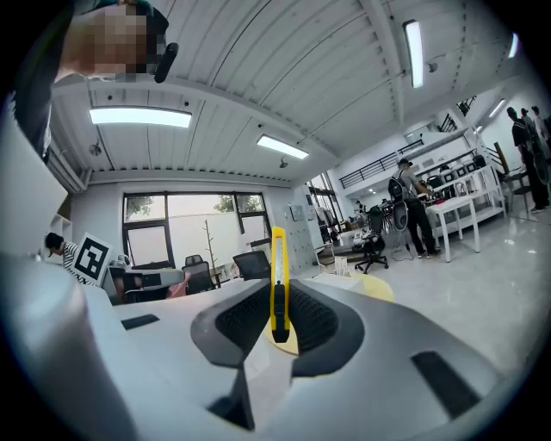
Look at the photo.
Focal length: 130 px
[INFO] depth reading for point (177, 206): 2.55 m
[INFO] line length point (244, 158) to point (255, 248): 2.34 m
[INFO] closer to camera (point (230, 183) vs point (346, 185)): point (230, 183)
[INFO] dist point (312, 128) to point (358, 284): 2.75 m
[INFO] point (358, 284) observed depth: 0.45 m
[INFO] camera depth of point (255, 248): 3.56 m
